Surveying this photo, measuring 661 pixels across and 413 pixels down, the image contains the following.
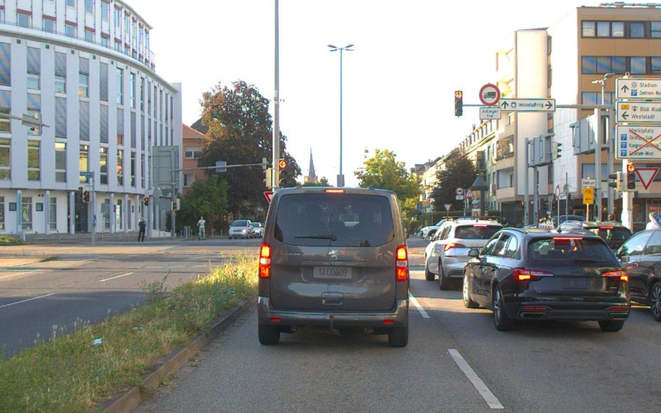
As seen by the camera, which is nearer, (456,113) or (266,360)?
(266,360)

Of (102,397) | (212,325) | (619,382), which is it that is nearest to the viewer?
(102,397)

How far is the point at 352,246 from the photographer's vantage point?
8889 millimetres

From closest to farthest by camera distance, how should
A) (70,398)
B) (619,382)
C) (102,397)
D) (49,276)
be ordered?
(70,398), (102,397), (619,382), (49,276)

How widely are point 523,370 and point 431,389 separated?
4.93 feet

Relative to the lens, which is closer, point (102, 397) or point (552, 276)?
point (102, 397)

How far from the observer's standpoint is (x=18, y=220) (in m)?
62.7

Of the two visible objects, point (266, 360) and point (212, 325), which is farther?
point (212, 325)

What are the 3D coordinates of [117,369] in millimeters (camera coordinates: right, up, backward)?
(-1884, -1376, -6825)

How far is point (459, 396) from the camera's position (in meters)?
6.71

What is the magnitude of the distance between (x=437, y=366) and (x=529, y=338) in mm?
2542

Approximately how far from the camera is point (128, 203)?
241 feet

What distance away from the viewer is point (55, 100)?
65183 millimetres

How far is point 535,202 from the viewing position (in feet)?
185

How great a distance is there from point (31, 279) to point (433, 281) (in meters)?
10.9

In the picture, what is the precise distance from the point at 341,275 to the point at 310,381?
1.86 metres

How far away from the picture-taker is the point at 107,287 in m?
17.9

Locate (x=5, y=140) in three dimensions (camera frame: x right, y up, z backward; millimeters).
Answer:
(-25986, 5039, -62434)

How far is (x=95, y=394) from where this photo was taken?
5870 millimetres

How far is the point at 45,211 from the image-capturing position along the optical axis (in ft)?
216

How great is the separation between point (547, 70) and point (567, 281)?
210 feet

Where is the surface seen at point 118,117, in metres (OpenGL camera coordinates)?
(-19.56, 7.81, -71.78)

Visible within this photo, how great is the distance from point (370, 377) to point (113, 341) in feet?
9.35
